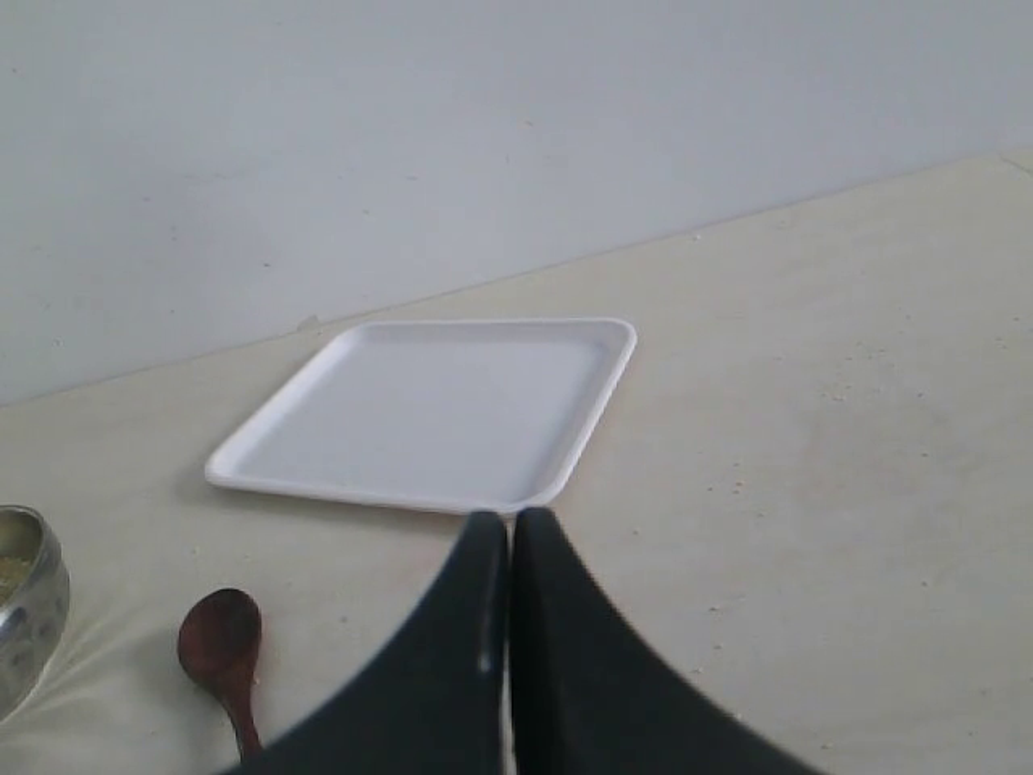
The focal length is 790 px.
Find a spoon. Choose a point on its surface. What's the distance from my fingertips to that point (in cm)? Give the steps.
Where the fingertips would meet: at (509, 565), depth ≈ 12.0 cm
Spoon: at (223, 638), depth ≈ 38.9 cm
Ahead = object depth - fingertip depth = 38.9 - 12.0 = 26.9 cm
Right of the fingertips ≈ -14.0 cm
Down from the fingertips ≈ 10.6 cm
Distance = √(ahead² + right² + down²) = √(26.9² + (-14.0)² + 10.6²) = 32.1 cm
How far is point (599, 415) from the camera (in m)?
0.471
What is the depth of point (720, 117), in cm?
62.8
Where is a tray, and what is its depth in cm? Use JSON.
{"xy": [438, 404], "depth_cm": 54.2}
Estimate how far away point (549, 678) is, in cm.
7.5
